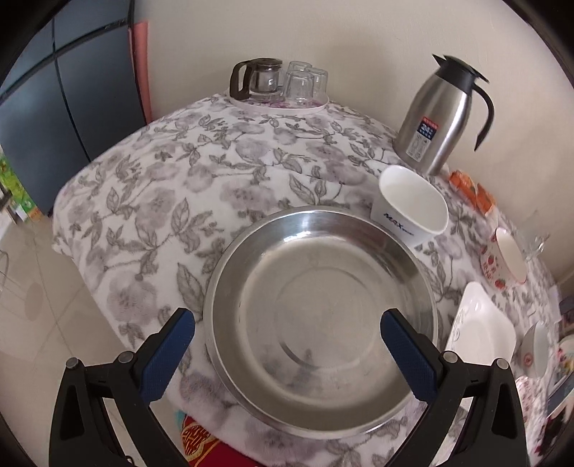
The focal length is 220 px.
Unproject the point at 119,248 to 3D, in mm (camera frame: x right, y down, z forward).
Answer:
(-213, 2, 223)

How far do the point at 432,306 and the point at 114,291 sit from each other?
359mm

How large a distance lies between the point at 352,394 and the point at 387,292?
0.404 ft

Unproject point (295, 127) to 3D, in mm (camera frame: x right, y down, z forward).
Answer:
(19, -245, 406)

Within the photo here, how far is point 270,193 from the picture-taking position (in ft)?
0.96

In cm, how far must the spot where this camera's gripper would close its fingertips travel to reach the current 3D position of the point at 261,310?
8.9

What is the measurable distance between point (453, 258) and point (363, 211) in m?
0.17

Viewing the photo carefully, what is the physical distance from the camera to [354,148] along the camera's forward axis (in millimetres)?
392

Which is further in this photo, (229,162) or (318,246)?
(229,162)

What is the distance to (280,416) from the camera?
0.452 feet

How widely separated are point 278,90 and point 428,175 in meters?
0.40

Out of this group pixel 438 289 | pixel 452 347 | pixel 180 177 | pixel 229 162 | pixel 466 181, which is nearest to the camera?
pixel 452 347

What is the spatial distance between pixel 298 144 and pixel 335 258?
0.774 feet

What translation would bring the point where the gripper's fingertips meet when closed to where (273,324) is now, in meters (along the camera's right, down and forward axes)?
(-0.012, 0.041, 0.075)

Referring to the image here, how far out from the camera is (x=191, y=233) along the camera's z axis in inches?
9.75

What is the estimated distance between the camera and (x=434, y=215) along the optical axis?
259mm

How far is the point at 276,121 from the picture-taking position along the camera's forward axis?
41.5 centimetres

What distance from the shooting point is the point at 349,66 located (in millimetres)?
444

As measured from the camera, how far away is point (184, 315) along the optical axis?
0.312 feet

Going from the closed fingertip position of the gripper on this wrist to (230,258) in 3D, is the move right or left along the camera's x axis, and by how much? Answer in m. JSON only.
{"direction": "left", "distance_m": 0.052}

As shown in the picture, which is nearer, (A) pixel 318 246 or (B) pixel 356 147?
(A) pixel 318 246

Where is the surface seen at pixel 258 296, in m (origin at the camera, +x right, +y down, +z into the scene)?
(-0.028, 0.050, 0.219)

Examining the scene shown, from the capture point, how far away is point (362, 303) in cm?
22.6

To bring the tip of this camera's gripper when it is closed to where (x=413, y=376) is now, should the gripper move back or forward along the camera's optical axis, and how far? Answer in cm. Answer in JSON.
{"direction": "back", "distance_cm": 6.3}

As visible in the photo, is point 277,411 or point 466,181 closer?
point 277,411

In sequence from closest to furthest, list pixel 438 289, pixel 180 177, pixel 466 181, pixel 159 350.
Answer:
pixel 159 350, pixel 438 289, pixel 180 177, pixel 466 181

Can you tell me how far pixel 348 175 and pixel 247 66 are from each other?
375 millimetres
